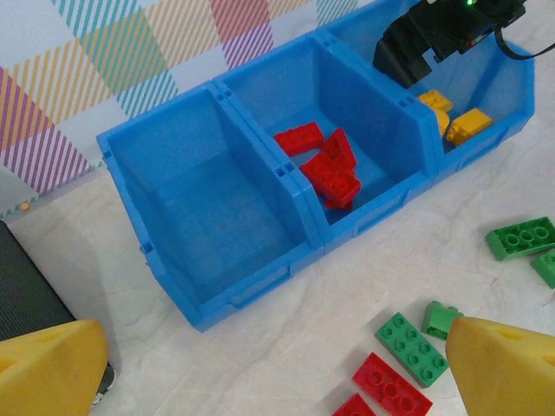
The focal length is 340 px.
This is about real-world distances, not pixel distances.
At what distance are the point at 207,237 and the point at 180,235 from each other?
0.120ft

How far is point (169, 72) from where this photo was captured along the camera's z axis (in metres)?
0.497

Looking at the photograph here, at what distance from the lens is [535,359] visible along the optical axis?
66mm

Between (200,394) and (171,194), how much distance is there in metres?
0.253

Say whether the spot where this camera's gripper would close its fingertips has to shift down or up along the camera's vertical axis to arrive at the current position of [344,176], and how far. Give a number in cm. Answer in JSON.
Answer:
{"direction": "up", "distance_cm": 7.3}

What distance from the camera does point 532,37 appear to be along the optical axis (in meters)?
0.547

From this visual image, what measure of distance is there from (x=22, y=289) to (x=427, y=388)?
40.5cm

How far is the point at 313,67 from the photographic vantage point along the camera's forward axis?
18.37 inches

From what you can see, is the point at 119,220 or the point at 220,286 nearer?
the point at 220,286

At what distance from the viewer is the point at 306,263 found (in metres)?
0.367

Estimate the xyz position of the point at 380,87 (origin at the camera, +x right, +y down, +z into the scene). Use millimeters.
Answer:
(118, -133, 373)

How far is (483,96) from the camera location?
16.97 inches

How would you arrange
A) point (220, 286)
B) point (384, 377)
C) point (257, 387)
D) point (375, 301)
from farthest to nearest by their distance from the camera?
point (220, 286)
point (375, 301)
point (257, 387)
point (384, 377)

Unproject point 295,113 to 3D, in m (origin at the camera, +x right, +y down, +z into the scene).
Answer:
(0.034, -0.143, 0.512)

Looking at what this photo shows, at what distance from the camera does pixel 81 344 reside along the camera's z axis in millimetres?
82

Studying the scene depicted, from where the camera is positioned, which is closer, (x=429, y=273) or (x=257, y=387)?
(x=257, y=387)

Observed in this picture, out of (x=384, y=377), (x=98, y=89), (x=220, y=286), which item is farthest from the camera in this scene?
(x=98, y=89)

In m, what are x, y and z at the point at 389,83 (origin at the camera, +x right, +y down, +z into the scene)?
(0.129, -0.139, 0.374)

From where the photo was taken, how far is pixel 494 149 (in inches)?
17.56

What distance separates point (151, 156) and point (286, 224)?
19.6 centimetres

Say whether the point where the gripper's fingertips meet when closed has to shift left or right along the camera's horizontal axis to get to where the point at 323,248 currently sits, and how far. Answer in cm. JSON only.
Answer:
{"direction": "right", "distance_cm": 5.1}

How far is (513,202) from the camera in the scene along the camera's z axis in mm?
404

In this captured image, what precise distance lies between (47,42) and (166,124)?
163 mm

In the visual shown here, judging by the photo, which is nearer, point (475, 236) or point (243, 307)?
point (243, 307)

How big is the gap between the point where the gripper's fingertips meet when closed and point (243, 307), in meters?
0.279

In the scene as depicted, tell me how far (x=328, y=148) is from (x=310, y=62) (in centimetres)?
11.9

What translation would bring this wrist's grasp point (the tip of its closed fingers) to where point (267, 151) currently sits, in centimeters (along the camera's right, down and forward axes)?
(-0.6, -9.4, 25.5)
